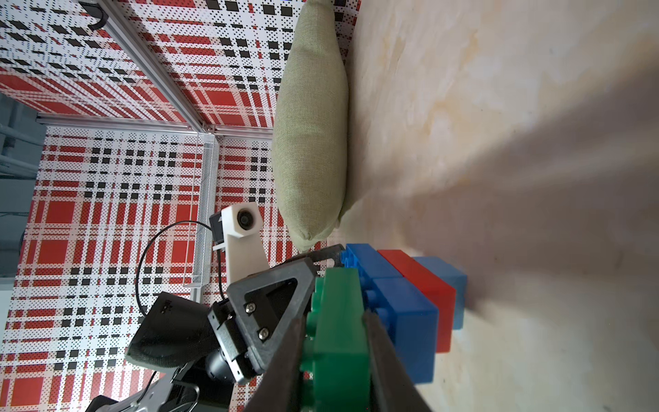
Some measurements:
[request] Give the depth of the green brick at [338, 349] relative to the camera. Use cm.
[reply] About 6.9 cm
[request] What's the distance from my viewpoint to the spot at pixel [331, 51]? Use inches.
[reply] About 16.4 in
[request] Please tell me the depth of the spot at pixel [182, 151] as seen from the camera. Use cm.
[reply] About 81.8 cm
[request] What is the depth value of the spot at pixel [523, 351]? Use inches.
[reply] About 4.0 in
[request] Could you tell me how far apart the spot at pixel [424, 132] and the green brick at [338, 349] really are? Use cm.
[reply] About 16.6 cm
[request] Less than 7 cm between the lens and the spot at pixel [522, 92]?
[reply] No
